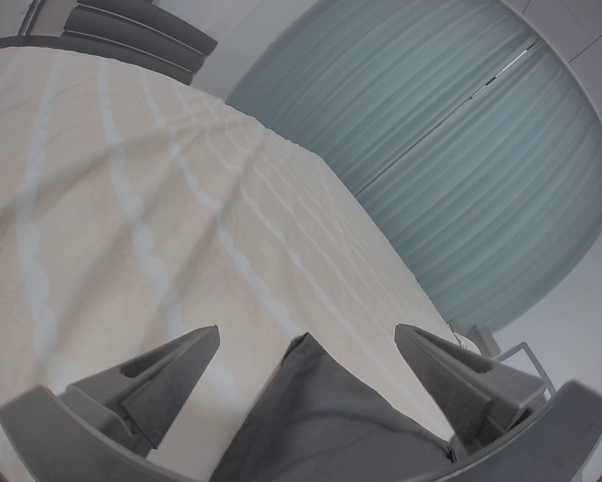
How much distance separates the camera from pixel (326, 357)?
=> 16.3 cm
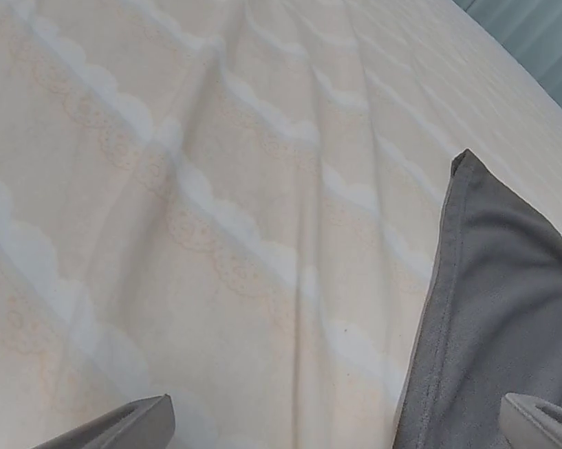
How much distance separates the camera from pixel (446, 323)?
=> 17.9 cm
